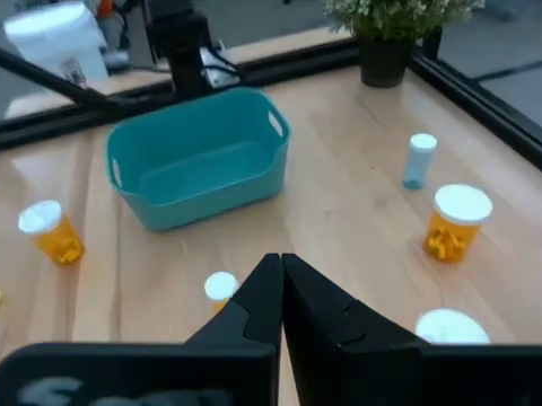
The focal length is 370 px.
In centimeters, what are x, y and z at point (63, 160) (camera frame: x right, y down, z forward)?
(-31.7, -6.5, 53.6)

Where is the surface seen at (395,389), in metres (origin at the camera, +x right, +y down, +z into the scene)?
(0.014, 0.021, 0.042)

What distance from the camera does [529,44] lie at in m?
2.308

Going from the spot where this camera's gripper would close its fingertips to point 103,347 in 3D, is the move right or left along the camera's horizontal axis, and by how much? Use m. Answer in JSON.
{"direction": "left", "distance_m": 0.018}

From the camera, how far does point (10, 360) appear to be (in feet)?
0.111

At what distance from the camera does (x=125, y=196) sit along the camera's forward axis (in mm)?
361

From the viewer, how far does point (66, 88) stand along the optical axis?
0.540m

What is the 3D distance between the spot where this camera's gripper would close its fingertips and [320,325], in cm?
4.3

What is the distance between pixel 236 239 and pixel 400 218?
17.9 cm

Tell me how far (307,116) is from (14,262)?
43.5 cm

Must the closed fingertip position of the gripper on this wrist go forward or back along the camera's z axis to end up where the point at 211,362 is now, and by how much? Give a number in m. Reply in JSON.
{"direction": "back", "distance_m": 0.075}

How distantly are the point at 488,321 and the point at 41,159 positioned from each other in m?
0.609

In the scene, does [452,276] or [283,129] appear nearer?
[452,276]

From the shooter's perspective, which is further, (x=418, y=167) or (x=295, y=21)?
(x=295, y=21)

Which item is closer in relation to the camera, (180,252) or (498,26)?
(180,252)

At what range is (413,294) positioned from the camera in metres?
0.344

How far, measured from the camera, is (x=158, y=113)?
17.74 inches

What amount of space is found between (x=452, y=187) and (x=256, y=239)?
0.196 m

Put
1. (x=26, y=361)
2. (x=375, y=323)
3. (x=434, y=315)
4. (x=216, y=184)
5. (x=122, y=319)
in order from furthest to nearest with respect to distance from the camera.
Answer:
(x=216, y=184)
(x=122, y=319)
(x=434, y=315)
(x=375, y=323)
(x=26, y=361)

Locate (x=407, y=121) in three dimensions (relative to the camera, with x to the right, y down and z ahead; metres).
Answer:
(0.189, -0.115, 0.529)

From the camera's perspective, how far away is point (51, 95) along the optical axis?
2.202ft

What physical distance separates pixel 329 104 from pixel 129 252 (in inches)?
14.50

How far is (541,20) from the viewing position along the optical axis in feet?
8.215

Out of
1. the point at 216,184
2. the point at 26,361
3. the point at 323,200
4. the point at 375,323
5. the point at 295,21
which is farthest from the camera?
the point at 295,21

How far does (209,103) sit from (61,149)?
0.273 meters

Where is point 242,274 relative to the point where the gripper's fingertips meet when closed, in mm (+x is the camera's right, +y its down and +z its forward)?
(-32, 54, 262)

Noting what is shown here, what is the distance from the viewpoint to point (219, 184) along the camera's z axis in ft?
1.537
